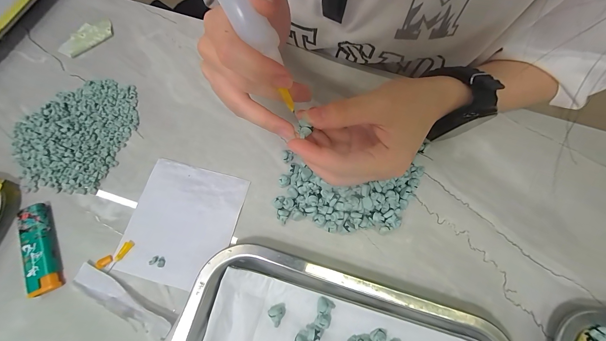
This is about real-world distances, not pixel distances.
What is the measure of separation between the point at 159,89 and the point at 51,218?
0.534 ft

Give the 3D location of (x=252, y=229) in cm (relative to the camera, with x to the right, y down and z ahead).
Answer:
(-4.8, 5.6, 24.7)

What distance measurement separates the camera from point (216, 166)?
0.267 meters

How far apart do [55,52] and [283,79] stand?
327 mm

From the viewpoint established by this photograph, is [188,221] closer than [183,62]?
Yes

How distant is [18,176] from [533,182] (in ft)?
1.714

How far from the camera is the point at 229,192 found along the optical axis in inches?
10.11

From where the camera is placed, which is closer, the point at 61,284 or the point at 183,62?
the point at 61,284

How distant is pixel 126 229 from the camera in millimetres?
245

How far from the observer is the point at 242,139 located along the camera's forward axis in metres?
0.274

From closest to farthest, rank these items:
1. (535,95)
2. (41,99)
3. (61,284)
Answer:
1. (61,284)
2. (535,95)
3. (41,99)

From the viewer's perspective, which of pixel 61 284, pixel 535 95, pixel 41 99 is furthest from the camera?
pixel 41 99

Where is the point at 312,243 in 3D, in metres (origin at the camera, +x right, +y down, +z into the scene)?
(0.009, 0.069, 0.249)

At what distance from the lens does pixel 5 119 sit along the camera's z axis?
283 mm

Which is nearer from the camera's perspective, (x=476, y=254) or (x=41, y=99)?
(x=476, y=254)

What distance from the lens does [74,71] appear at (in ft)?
0.983

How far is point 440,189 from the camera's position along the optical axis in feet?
0.865

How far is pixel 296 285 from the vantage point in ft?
0.753

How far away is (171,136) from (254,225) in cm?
13.0

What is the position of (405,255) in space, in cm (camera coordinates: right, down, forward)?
(9.4, 7.9, 24.3)

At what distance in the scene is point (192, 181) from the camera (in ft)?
0.853

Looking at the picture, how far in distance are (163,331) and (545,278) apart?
0.343 meters

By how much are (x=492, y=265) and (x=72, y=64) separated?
0.494 metres
